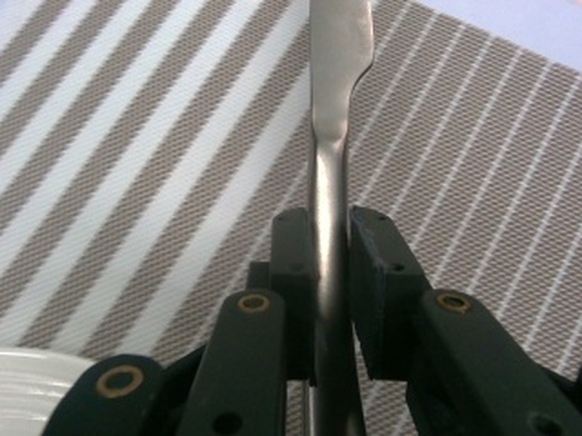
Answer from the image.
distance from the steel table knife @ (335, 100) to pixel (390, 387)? Approximately 9.7 centimeters.
